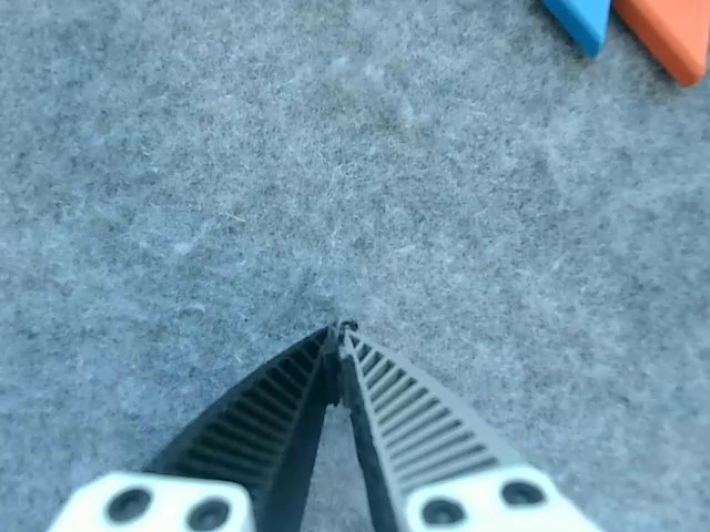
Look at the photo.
Input: Give me the depth of pixel column 263, row 380.
(1) 104 millimeters
(2) 341 millimeters
(3) 188 millimeters
Output: (1) 104 millimeters
Input: Give me the depth of pixel column 338, row 426.
(1) 279 millimeters
(2) 128 millimeters
(3) 1335 millimeters
(4) 611 millimeters
Output: (2) 128 millimeters
Input: Give me the depth of pixel column 489, row 206.
(1) 132 millimeters
(2) 200 millimeters
Output: (1) 132 millimeters
Input: Give me the depth of pixel column 77, row 110.
(1) 142 millimeters
(2) 47 millimeters
(3) 68 millimeters
(4) 98 millimeters
Output: (1) 142 millimeters
Input: Give me the depth of pixel column 191, row 135.
(1) 197 millimeters
(2) 99 millimeters
(3) 278 millimeters
(4) 139 millimeters
Output: (4) 139 millimeters
Input: Give me the depth of pixel column 112, row 428.
(1) 134 millimeters
(2) 66 millimeters
Output: (1) 134 millimeters
Input: From where this photo was taken, how far away is pixel column 495, row 476?
(1) 312 millimeters
(2) 35 millimeters
(3) 72 millimeters
(4) 150 millimeters
Output: (3) 72 millimeters
Input: Tell me the distance between pixel column 338, row 426 and pixel column 112, row 428.
(1) 61 millimeters
(2) 117 millimeters
Output: (1) 61 millimeters
